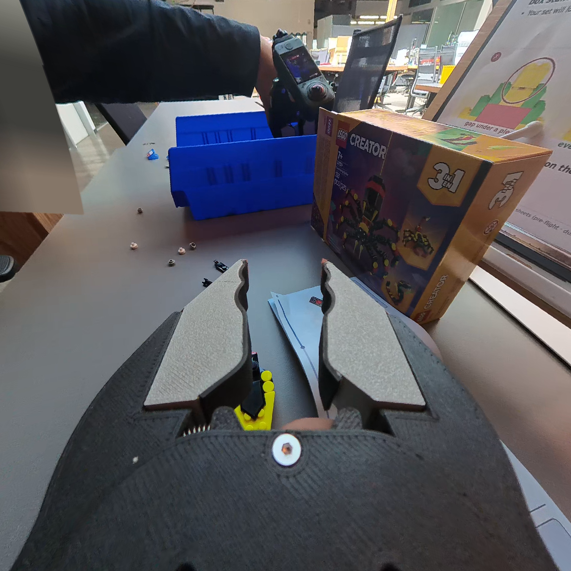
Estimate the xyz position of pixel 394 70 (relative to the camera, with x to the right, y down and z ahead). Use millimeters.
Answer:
(1685, -3331, 3714)

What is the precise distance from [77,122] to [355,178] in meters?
5.541

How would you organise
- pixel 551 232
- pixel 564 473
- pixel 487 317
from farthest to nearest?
pixel 487 317
pixel 551 232
pixel 564 473

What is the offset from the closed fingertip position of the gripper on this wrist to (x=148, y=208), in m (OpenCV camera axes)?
(-0.227, -0.113, 0.243)

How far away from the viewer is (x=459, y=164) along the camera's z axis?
5.23 inches

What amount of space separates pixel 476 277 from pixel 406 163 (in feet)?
0.569

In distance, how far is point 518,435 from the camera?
0.155m

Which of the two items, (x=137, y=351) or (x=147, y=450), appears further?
(x=137, y=351)

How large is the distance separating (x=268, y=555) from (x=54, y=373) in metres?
0.237

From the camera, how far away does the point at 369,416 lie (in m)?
0.064

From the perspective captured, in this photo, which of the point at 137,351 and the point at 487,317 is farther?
the point at 487,317

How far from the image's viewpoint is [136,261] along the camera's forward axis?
0.962 feet

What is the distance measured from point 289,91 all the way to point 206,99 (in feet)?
8.673

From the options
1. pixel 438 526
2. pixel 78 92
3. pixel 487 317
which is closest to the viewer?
pixel 438 526

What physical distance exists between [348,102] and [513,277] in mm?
1563

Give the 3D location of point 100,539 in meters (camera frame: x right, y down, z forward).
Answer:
(-0.030, 0.041, 0.039)

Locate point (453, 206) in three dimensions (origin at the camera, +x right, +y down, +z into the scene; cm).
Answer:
(10.0, -4.7, 14.2)

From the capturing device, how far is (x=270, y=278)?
26.8 cm

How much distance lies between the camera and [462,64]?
0.227 meters

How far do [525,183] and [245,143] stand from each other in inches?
10.86

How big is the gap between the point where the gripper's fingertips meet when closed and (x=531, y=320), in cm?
23.6

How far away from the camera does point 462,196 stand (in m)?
0.136

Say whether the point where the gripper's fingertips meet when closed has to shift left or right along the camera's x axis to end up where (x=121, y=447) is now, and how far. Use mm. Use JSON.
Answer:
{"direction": "left", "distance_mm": 36}

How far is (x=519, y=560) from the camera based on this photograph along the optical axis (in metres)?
0.040

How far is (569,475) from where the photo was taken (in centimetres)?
13.9

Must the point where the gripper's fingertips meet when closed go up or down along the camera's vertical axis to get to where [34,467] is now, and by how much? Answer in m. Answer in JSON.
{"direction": "down", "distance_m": 0.124}

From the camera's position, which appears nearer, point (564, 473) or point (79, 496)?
point (79, 496)
